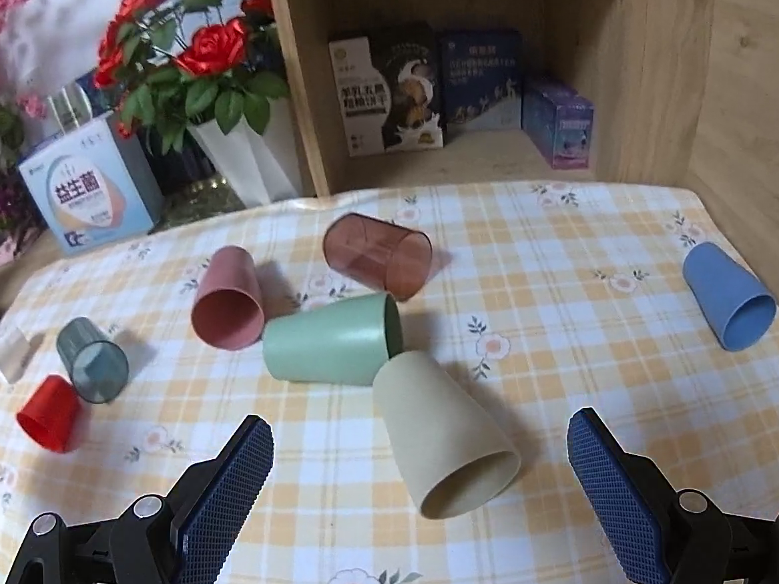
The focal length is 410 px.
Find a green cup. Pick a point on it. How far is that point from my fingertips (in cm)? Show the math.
Where the fingertips would meet: pixel (419, 426), depth ≈ 12.9 cm
Green cup: pixel (330, 340), depth ≈ 30.2 cm
Ahead = object depth - fingertip depth = 30.2 - 12.9 = 17.3 cm
Right of the fingertips ≈ -6.4 cm
Down from the fingertips ≈ -1.6 cm
Distance = sqrt(ahead^2 + right^2 + down^2) = sqrt(17.3^2 + (-6.4)^2 + (-1.6)^2) = 18.5 cm
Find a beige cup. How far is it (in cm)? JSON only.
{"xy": [444, 434], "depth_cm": 23.3}
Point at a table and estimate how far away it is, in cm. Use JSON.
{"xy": [591, 544], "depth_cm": 22.9}
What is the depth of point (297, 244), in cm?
49.4
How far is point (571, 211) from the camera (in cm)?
49.9
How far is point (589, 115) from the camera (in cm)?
55.3
